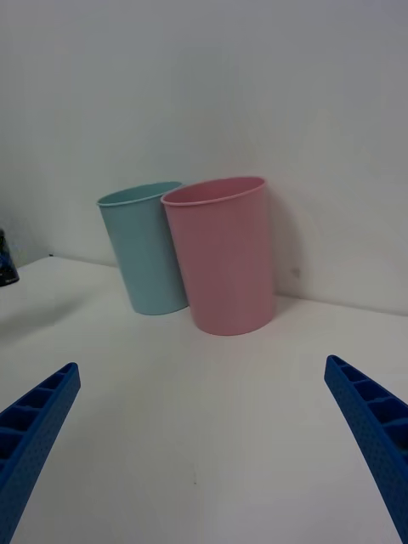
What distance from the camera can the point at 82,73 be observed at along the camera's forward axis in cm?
68.1

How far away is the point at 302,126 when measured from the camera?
47.8cm

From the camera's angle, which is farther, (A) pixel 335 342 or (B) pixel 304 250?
(B) pixel 304 250

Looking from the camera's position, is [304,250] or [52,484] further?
[304,250]

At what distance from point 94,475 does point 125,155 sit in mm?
594

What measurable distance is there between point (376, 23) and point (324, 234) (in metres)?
0.272

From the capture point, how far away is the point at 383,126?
420 millimetres

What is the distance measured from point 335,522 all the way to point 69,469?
0.272m

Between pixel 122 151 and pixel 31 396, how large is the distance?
67.0 centimetres

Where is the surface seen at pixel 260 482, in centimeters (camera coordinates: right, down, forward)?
(5.7, 19.7, 31.4)

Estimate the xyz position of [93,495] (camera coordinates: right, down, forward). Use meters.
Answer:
(-0.108, 0.222, 0.331)

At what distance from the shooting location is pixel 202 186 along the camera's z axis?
58.4cm

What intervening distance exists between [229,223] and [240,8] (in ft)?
0.983

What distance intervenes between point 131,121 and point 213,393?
1.763ft

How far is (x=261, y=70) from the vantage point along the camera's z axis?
1.566ft

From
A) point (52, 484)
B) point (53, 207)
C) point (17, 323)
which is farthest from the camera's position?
point (53, 207)

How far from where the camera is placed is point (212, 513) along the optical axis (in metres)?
0.297

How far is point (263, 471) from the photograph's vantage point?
1.059ft

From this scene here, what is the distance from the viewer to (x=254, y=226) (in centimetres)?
47.5

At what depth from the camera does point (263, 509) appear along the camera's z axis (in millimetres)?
292

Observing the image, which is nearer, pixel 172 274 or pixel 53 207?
pixel 172 274

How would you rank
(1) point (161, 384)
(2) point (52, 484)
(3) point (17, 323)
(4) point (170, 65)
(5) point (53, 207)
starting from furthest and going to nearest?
1. (5) point (53, 207)
2. (3) point (17, 323)
3. (4) point (170, 65)
4. (1) point (161, 384)
5. (2) point (52, 484)

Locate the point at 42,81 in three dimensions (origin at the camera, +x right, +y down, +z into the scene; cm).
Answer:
(-36.5, -44.8, 76.4)
